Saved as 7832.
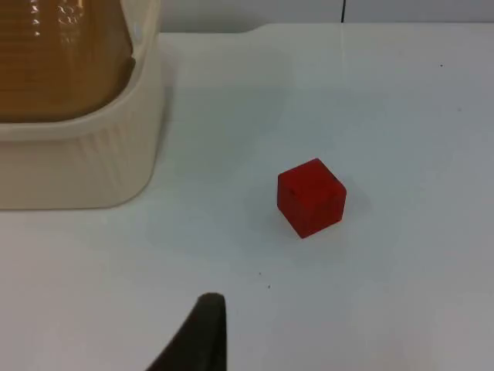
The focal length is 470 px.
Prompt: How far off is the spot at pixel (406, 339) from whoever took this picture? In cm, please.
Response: 40.9 centimetres

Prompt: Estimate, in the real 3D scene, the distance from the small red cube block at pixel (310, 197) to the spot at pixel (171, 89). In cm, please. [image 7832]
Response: 29.8 centimetres

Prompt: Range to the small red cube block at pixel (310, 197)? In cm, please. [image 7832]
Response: 44.7 centimetres

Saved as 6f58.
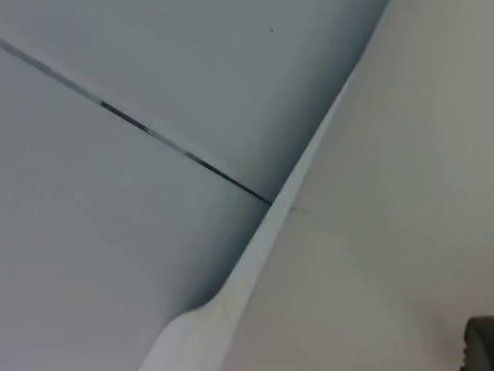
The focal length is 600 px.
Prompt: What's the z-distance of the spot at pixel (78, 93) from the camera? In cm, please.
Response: 36.4 centimetres

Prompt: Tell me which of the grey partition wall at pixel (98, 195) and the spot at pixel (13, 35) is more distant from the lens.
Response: the grey partition wall at pixel (98, 195)

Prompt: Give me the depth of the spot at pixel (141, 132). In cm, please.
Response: 40.9 centimetres

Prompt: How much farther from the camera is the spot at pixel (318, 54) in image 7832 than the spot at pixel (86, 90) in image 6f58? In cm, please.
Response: 32.7 centimetres

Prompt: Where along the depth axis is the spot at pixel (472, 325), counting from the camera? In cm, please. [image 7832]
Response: 41.7 centimetres

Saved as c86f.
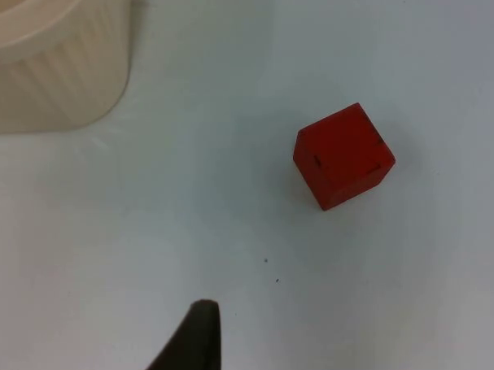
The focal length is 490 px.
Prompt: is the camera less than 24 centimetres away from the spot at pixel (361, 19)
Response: no

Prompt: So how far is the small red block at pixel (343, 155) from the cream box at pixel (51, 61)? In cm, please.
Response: 19.4 centimetres

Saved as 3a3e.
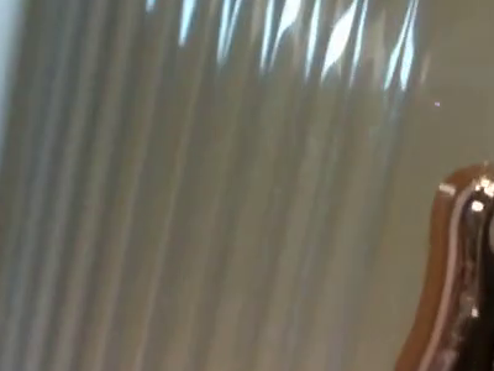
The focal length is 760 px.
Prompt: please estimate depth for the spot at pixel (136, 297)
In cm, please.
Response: 43.3 centimetres

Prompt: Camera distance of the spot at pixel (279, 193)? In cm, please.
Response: 41.5 centimetres

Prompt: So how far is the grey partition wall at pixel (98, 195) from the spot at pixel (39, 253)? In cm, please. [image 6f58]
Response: 5.2 centimetres

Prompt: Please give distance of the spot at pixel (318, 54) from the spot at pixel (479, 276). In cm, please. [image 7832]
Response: 39.4 centimetres

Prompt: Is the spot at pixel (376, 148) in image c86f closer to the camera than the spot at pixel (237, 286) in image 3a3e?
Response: yes

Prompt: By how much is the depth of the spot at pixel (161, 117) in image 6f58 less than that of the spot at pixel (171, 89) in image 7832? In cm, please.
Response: 23.2 centimetres

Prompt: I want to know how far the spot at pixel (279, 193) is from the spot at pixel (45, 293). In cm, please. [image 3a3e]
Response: 15.9 centimetres

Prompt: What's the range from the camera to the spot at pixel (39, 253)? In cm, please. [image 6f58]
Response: 39.3 centimetres

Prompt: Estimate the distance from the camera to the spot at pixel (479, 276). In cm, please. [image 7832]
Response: 44.7 centimetres

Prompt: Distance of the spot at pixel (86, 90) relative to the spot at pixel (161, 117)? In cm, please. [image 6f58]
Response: 6.2 centimetres

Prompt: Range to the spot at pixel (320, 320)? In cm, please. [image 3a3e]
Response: 41.7 centimetres

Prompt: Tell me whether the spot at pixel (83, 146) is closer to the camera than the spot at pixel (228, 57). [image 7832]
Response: yes

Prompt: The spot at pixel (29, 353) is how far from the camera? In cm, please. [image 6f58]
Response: 42.4 centimetres

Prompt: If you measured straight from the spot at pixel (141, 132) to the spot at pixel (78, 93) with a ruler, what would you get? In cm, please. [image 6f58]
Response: 5.7 centimetres

